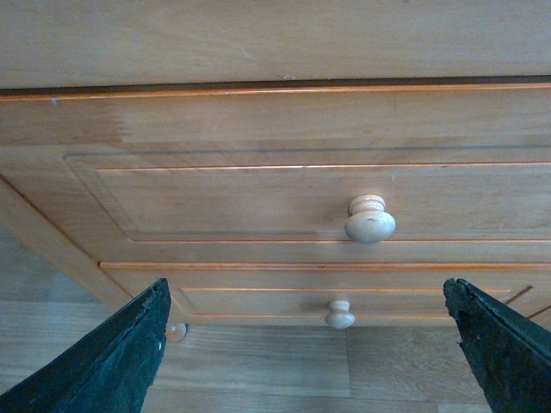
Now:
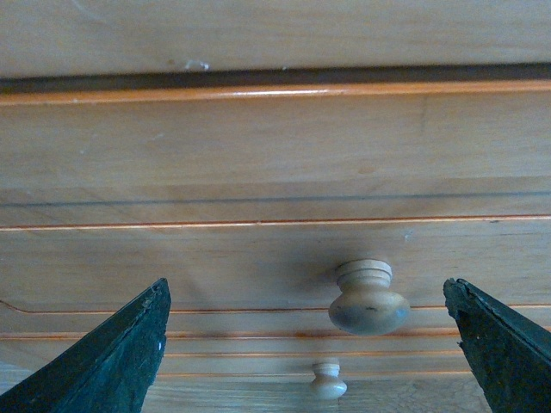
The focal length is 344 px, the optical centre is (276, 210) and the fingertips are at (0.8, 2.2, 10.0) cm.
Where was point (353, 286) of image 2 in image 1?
[359, 209]
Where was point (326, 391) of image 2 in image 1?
[339, 319]
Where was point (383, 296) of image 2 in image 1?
[378, 213]
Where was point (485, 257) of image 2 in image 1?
[444, 194]
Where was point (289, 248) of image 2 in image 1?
[320, 184]
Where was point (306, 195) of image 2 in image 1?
[334, 147]
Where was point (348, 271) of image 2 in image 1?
[356, 201]
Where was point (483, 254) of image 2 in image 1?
[442, 191]
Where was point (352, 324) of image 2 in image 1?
[358, 233]
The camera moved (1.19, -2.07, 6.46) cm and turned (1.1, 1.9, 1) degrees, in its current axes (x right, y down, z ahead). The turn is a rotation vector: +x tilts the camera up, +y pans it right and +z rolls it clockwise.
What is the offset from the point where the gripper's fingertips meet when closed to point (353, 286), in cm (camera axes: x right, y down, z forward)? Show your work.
Same point in image 1: (359, 209)
Lens distortion: small
Without the rotation = (359, 209) rotated by (-1.1, -1.9, -1) degrees = (347, 214)
Disparity in y = 214 − 286 = -72 px
Pixels from centre = 214 − 210 = 4 px
Depth = (focal length × move down − pixels from centre × move ahead) / disparity = (344 × (-2.07) − 4 × 6.46) / (-72) = (-712.08 − 25.84) / (-72) = -737.92 / (-72) = 10.2 cm
Right of the camera = (x − centre x) × depth / focal length = (353 − 276) × 10.2 / 344 = 2.3 cm
Down from the camera = (y − centre y) × depth / focal length = (286 − 210) × 10.2 / 344 = 2.3 cm
From the fingertips = (right, down, depth) − fingertips = (2.3, 2.3, 10.2) − (0.8, 2.2, 10.0) = (1.5, 0.1, 0.2) cm
Between the fingers? yes
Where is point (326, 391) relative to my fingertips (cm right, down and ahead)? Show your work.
Same point in image 1: (339, 319)
Lens distortion: small
Without the rotation = (339, 319) rotated by (-1.1, -1.9, -1) degrees = (330, 325)
Disparity in y = 325 − 391 = -66 px
Pixels from centre = 325 − 210 = 115 px
Depth = (focal length × move down − pixels from centre × move ahead) / disparity = (344 × (-2.07) − 115 × 6.46) / (-66) = (-712.08 − 742.9) / (-66) = -1454.98 / (-66) = 22.0 cm
Right of the camera = (x − centre x) × depth / focal length = (326 − 276) × 22.0 / 344 = 3.2 cm
Down from the camera = (y − centre y) × depth / focal length = (391 − 210) × 22.0 / 344 = 11.6 cm
From the fingertips = (right, down, depth) − fingertips = (3.2, 11.6, 22.0) − (0.8, 2.2, 10.0) = (2.4, 9.4, 12.0) cm
Between the fingers? no
